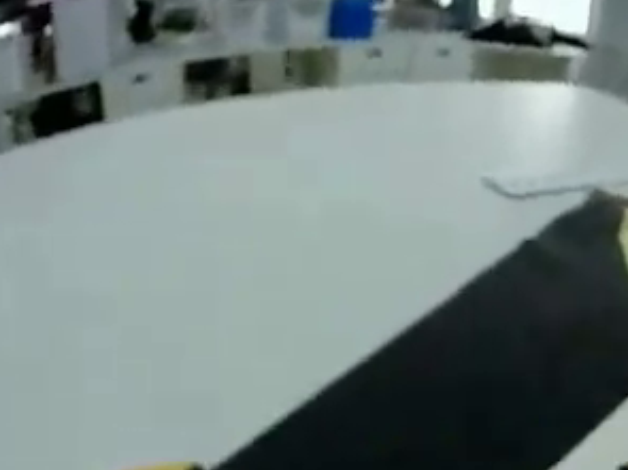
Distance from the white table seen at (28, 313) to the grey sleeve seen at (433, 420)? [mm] 297 mm
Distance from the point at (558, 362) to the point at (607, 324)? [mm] 56 mm
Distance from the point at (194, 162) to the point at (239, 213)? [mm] 172 mm
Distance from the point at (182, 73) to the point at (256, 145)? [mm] 1662 mm
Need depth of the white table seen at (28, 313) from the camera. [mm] It's 294 mm away.
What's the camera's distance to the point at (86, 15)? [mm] 1757 mm, roughly.
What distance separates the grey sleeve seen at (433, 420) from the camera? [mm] Looks like 194 mm.
